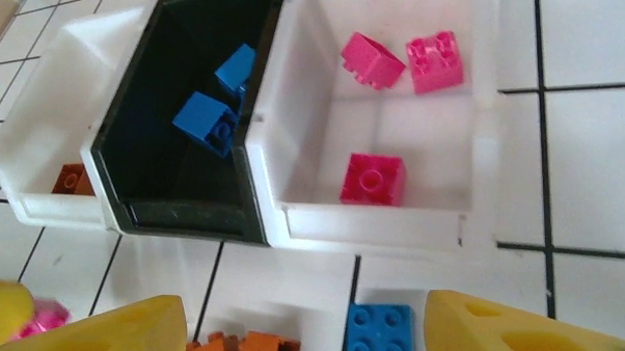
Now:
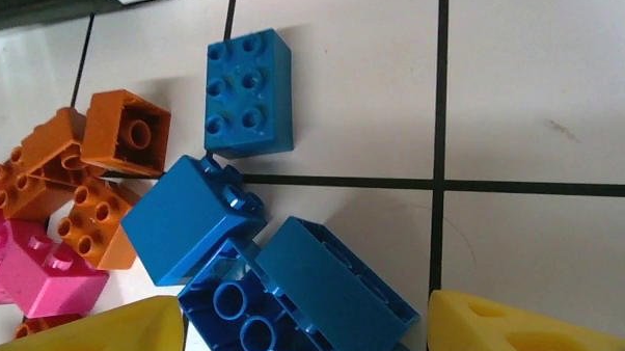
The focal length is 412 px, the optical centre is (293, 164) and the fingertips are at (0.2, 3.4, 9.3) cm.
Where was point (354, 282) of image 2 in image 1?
out of view
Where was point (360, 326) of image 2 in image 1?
out of view
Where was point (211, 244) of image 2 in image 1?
out of view
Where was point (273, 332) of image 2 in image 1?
out of view
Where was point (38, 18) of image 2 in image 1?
[189, 236]
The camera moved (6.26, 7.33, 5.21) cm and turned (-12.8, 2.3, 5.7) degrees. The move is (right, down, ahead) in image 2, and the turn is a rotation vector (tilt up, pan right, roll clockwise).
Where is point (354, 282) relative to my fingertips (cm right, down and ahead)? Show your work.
In image 1: out of view, so can't triangulate
Depth ≈ 11.9 cm
Right of the camera = (x - centre x) * depth / focal length = (354 - 293) * 11.9 / 412 = 1.8 cm
Down from the camera = (y - centre y) * depth / focal length = (282 - 164) * 11.9 / 412 = 3.4 cm
Offset = (right, down, depth) - fingertips = (1.8, 3.4, 11.9) - (0.2, 3.4, 9.3) = (1.6, 0.0, 2.6) cm
If I closed now, would that point be between the fingertips? no
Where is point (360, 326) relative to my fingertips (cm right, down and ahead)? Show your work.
In image 1: out of view, so can't triangulate
Depth ≈ 11.6 cm
Right of the camera = (x - centre x) * depth / focal length = (360 - 293) * 11.6 / 412 = 1.9 cm
Down from the camera = (y - centre y) * depth / focal length = (326 - 164) * 11.6 / 412 = 4.6 cm
Offset = (right, down, depth) - fingertips = (1.9, 4.6, 11.6) - (0.2, 3.4, 9.3) = (1.7, 1.2, 2.3) cm
If I closed now, would that point be between the fingertips? no
